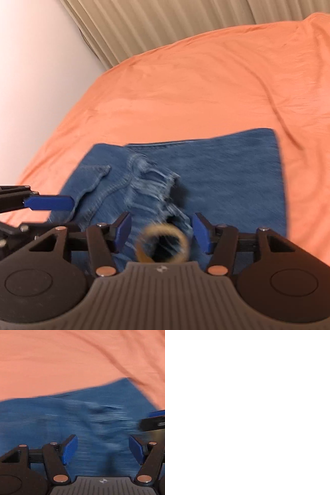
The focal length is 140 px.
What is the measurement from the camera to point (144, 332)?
0.61m

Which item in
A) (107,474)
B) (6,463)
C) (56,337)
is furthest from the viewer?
(56,337)

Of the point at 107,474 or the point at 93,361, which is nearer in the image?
the point at 107,474

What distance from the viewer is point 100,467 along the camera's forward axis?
0.21 meters

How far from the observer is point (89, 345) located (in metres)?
0.50

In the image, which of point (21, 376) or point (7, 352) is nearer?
point (21, 376)

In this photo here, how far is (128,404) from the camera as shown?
318mm

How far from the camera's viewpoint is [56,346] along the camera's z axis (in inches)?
18.37

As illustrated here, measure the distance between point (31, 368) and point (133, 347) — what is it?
41.2 centimetres

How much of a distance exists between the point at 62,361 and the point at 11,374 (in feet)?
0.53

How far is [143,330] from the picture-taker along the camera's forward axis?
62.8cm

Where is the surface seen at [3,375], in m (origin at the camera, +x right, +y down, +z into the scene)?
(-0.226, -0.098, 0.348)

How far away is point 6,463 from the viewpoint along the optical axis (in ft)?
0.24

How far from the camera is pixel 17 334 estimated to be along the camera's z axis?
508 mm

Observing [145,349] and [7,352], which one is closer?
[7,352]

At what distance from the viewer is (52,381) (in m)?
0.35

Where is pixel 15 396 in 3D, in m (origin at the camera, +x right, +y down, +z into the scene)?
(-0.158, -0.035, 0.308)

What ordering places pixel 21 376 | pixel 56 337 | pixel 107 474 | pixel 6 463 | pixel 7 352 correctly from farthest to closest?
pixel 56 337 → pixel 7 352 → pixel 21 376 → pixel 107 474 → pixel 6 463

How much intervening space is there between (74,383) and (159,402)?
0.23 meters

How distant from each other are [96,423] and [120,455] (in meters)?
0.07

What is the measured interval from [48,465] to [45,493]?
0.077 feet

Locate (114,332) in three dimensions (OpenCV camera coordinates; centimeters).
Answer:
(14.6, -38.5, 60.2)

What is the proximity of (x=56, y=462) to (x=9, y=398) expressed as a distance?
0.28m
